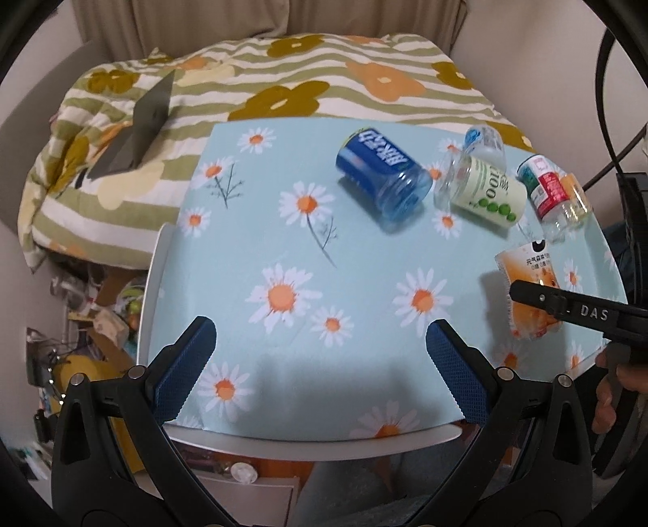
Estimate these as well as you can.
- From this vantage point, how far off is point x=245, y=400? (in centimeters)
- 17.6 centimeters
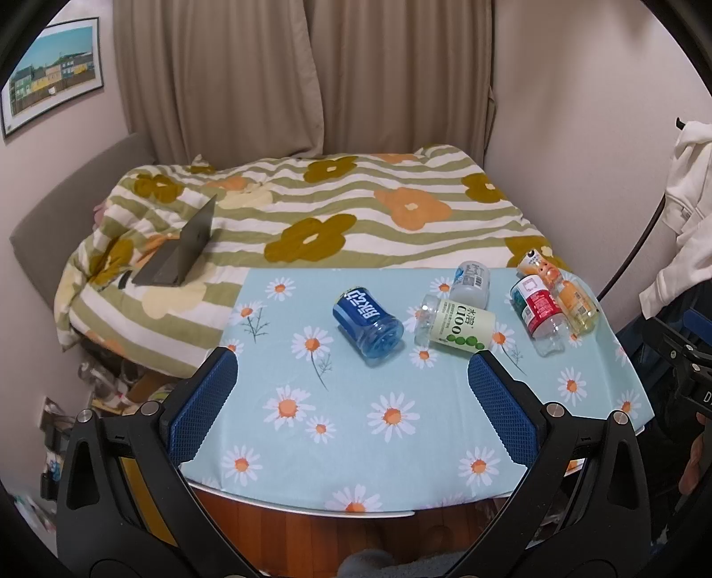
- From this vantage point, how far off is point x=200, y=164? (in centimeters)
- 146.4 centimeters
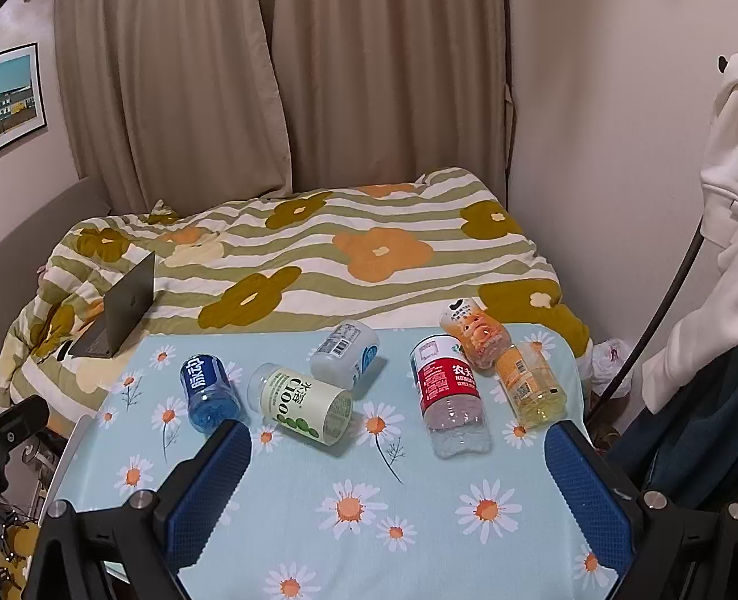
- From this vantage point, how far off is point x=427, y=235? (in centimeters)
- 107.5 centimeters
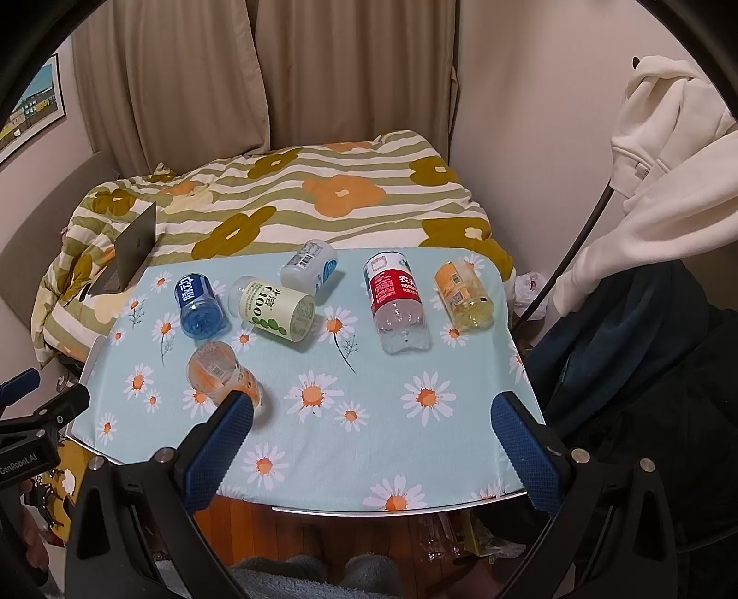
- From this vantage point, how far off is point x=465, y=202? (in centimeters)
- 84.4 centimeters
